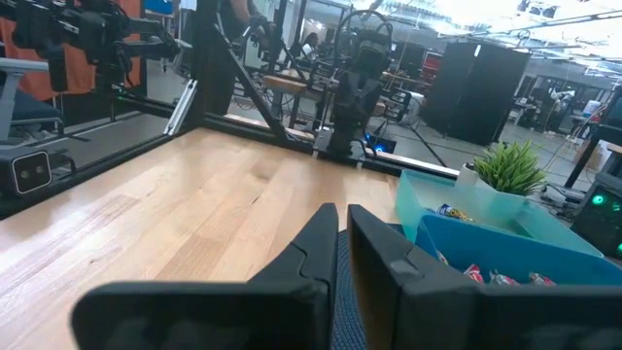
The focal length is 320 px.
> distance from camera to point (365, 108) (mm)?
~553 millimetres
> Depth-wise, which is further back, point (53, 175) or point (546, 39)?
point (546, 39)
> Point (181, 225) is it farther from camera than point (511, 33)?
no
